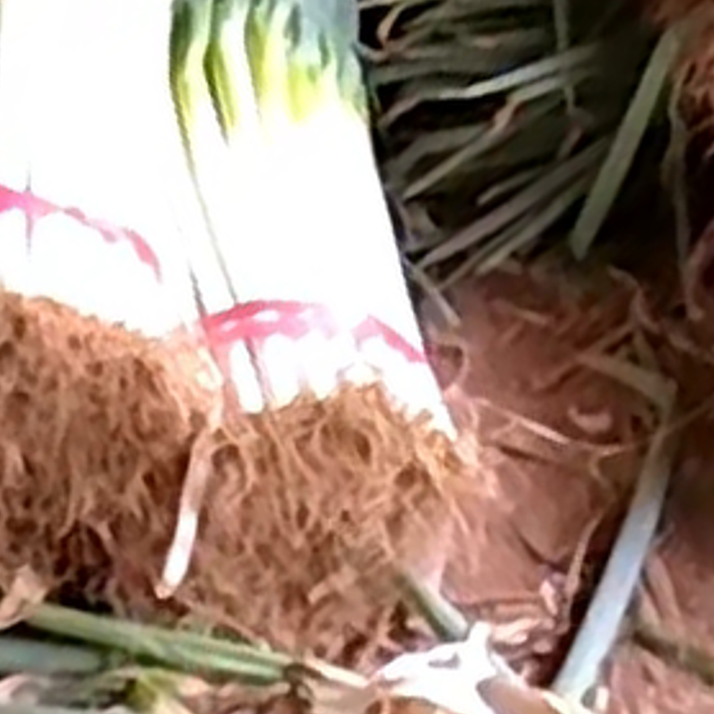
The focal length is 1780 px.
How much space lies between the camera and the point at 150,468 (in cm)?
103.7

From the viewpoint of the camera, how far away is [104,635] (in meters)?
1.070

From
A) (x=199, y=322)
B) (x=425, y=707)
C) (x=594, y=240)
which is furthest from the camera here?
(x=594, y=240)

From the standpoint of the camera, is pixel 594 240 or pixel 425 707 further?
pixel 594 240

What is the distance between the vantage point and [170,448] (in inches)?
40.49

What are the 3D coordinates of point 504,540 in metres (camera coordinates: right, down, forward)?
(0.097, 0.120, 1.172)

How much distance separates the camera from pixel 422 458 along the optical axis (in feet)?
3.570

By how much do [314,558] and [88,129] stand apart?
11.86 inches

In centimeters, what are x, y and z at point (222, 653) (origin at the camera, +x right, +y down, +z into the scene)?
(-8.0, 17.6, 107.6)

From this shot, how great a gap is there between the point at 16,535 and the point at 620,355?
1.566ft

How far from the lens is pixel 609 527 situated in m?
1.164

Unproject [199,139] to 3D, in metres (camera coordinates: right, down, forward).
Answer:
(-0.109, -0.150, 1.236)

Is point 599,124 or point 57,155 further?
point 599,124

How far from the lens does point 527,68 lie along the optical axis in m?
1.383

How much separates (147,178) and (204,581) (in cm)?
26.7

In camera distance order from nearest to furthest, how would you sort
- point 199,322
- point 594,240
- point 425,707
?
1. point 425,707
2. point 199,322
3. point 594,240

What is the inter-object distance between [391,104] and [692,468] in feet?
1.383

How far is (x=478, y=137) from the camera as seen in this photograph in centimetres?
141.0

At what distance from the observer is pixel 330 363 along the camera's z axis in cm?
109.0

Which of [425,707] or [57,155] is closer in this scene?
[425,707]

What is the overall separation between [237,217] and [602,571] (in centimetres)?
33.4

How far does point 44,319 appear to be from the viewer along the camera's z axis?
3.154 feet

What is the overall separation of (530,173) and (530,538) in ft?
1.308
